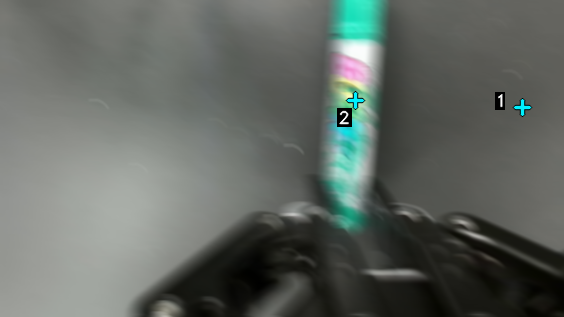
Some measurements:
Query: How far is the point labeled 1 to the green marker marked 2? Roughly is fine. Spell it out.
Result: Nine centimetres.
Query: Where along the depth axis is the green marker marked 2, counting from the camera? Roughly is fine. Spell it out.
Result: Fourteen centimetres.
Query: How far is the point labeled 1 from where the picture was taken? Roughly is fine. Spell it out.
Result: Seventeen centimetres.
